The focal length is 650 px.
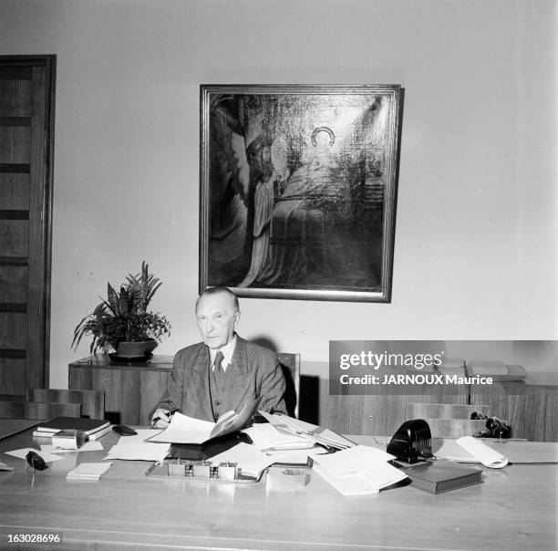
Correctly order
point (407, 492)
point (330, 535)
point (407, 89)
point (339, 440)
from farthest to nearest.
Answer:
point (407, 89), point (339, 440), point (407, 492), point (330, 535)

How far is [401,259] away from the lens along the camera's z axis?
4188 millimetres

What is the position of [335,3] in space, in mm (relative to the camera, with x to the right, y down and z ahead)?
(358, -1736, 4160)

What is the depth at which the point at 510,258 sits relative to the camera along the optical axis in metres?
4.12

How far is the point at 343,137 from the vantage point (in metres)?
4.18

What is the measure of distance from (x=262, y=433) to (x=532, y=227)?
8.26ft

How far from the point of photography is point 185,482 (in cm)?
204

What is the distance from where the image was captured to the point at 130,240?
4387mm

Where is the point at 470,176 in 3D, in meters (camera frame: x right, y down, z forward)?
(1.21, -0.63, 4.12)

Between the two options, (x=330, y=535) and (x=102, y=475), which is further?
(x=102, y=475)

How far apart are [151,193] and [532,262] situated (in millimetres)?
2505

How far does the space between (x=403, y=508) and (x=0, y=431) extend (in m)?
1.66

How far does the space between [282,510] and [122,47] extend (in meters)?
3.49

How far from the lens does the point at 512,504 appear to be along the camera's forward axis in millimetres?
1918

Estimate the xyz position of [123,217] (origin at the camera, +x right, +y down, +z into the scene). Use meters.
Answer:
(-1.05, -0.39, 4.39)

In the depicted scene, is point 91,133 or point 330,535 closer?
point 330,535

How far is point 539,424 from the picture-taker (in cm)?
381

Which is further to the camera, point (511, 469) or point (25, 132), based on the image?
point (25, 132)

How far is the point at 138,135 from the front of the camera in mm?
4355

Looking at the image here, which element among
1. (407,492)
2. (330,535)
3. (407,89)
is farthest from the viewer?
(407,89)

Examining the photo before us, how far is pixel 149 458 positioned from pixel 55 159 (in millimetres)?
2823

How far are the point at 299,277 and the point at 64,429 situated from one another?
2054mm

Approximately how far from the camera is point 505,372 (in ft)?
12.8
